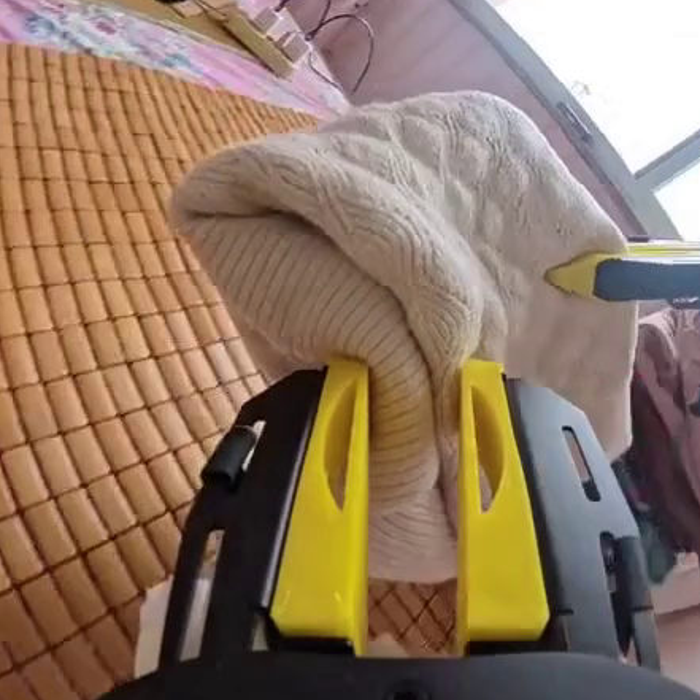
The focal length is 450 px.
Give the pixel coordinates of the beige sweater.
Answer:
(403, 242)

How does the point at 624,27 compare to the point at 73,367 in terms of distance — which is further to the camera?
the point at 624,27

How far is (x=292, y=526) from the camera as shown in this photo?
0.076 meters

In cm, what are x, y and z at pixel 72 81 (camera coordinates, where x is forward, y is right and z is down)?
(43.2, -34.5, -31.2)

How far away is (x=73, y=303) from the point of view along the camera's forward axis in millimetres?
330

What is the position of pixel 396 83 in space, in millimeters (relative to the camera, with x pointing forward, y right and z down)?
(1396, 131, -923)

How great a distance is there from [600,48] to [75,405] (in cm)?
165.5

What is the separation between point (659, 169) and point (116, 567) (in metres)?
1.525

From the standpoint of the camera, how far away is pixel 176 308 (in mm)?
400

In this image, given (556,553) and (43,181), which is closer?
(556,553)

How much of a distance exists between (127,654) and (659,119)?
164.9cm

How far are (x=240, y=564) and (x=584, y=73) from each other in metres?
1.636

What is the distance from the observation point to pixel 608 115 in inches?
45.40

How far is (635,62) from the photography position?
106.9 centimetres

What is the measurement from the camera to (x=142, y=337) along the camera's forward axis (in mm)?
359

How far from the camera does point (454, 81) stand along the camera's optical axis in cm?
130.7

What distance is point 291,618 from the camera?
0.203 feet

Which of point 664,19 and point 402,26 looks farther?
point 402,26
